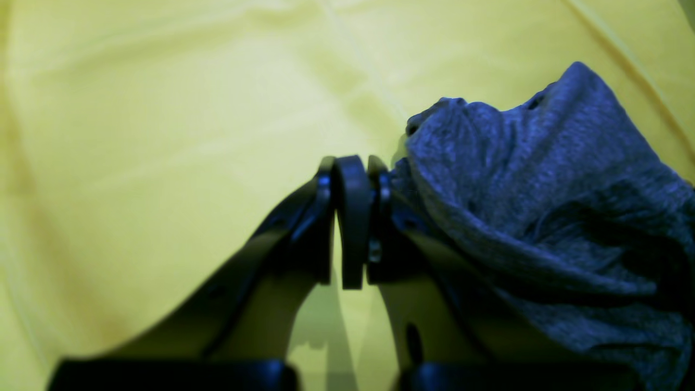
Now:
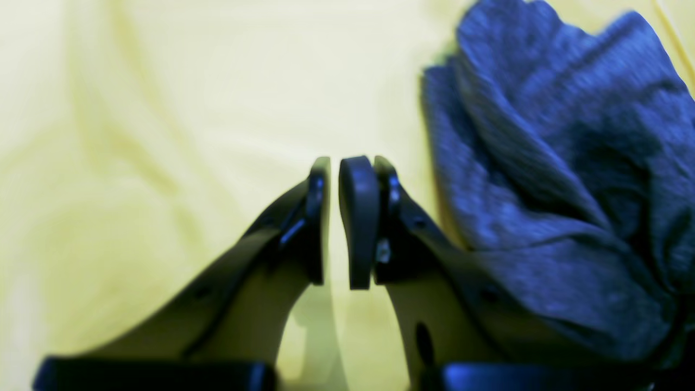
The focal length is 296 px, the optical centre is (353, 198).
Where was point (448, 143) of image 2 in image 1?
hidden
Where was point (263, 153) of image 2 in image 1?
hidden
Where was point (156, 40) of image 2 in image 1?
[104, 221]
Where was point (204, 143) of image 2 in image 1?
hidden
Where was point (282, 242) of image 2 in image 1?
on the gripper
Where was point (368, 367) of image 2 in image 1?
out of view
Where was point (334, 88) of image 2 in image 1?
hidden
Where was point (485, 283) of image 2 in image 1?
on the gripper
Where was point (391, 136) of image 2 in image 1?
hidden
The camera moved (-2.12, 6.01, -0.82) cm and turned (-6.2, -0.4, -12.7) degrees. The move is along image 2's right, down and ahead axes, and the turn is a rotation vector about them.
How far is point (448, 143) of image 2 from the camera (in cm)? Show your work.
Same point in image 1: hidden, so can't triangulate
Depth by eye: about 18.0 cm
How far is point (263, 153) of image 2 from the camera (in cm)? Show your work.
Same point in image 1: hidden, so can't triangulate
Depth by eye: about 17.5 cm
